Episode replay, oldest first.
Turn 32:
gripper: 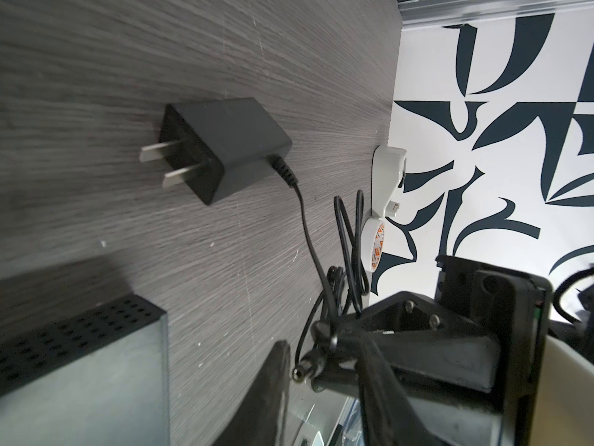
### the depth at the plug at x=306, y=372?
0.102 metres

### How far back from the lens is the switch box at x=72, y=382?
0.086 metres

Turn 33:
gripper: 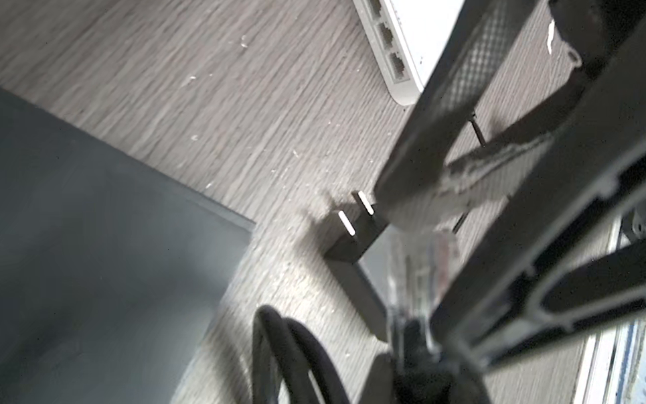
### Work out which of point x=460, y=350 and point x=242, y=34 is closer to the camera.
point x=460, y=350

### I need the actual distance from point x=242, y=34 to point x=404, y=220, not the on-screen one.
0.125 metres

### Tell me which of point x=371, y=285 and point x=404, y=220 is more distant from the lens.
point x=371, y=285

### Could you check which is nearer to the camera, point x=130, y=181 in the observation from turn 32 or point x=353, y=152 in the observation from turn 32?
point x=130, y=181 in the observation from turn 32

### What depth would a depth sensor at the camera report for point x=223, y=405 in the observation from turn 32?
0.193 metres

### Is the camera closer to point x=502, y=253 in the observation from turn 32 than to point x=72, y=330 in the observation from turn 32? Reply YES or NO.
NO

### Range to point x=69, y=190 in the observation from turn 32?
0.096 metres

